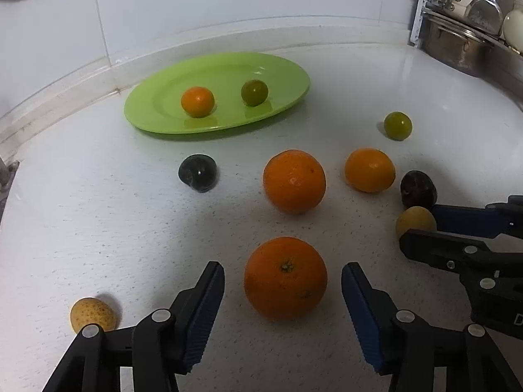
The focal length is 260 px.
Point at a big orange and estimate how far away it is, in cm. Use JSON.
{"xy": [285, 278], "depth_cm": 10.6}
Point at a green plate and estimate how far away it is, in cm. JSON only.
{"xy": [285, 73], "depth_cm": 29.1}
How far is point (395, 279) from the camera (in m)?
0.139
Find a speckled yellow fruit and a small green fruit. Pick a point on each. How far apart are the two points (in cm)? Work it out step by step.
Speckled yellow fruit: at (92, 314), depth ≈ 9.7 cm
Small green fruit: at (254, 92), depth ≈ 23.8 cm
Difference in the image plane ≈ 18.3 cm
Depth difference = 23.8 - 9.7 = 14.1 cm
Straight-line distance = √(difference in the image plane² + depth difference²) = √(18.3² + 14.1²) = 23.1 cm
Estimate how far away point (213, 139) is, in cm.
22.2
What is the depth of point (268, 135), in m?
0.226
